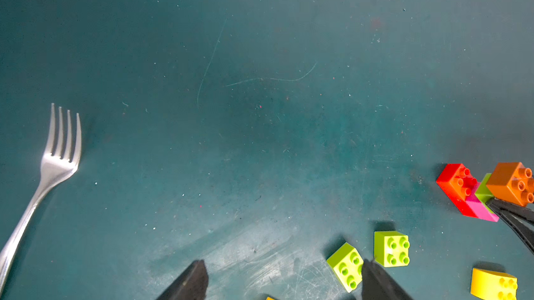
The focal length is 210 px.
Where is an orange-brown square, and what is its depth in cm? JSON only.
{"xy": [513, 183], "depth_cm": 20.9}
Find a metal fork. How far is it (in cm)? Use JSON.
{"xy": [57, 162], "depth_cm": 18.2}
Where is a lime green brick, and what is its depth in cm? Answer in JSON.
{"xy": [484, 191], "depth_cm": 23.8}
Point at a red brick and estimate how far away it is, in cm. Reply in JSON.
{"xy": [455, 181], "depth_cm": 25.5}
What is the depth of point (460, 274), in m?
0.28
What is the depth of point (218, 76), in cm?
22.1
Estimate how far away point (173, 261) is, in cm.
20.2
